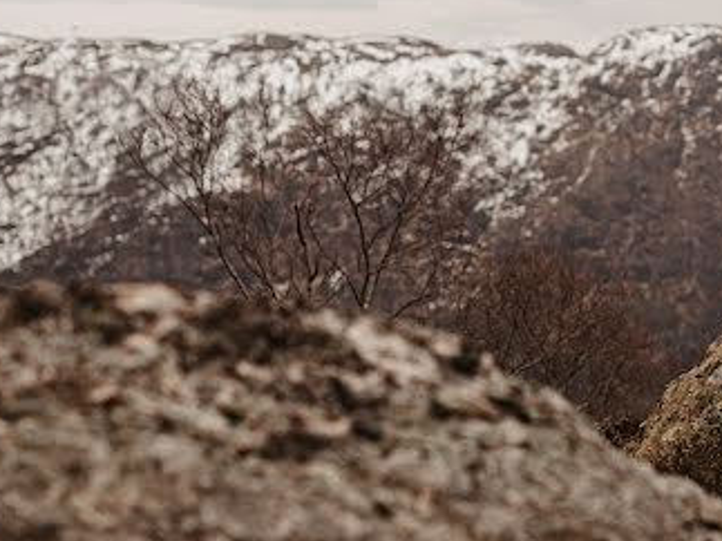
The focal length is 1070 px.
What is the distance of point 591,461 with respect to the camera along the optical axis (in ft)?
12.0

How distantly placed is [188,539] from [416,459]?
0.72 meters

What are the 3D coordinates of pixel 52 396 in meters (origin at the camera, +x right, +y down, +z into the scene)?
(-0.81, 0.33, 3.25)

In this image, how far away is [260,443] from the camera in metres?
3.30

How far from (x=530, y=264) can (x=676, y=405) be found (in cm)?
4287

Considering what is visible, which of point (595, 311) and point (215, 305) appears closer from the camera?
point (215, 305)

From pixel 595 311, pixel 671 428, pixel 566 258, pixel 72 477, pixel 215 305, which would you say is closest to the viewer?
pixel 72 477

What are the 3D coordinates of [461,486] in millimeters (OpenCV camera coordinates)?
(321, 644, 3371)

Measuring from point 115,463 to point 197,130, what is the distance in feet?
79.3

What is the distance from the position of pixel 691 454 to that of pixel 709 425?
772 mm

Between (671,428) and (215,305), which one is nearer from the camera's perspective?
(215,305)

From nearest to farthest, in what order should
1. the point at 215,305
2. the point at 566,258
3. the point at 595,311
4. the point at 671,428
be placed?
the point at 215,305
the point at 671,428
the point at 595,311
the point at 566,258

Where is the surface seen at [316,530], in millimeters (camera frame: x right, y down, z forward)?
(-97, 699, 3150)

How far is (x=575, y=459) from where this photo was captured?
363cm

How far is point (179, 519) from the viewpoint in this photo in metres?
3.05

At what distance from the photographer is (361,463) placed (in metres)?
3.37

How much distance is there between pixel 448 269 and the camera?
65554 mm

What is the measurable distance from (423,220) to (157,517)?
1435 inches

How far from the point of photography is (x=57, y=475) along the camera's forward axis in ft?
10.0

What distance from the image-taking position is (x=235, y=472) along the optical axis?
3.21 m

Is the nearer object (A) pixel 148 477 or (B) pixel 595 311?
(A) pixel 148 477

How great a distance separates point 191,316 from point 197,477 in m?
0.64

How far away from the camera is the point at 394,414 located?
3.52m
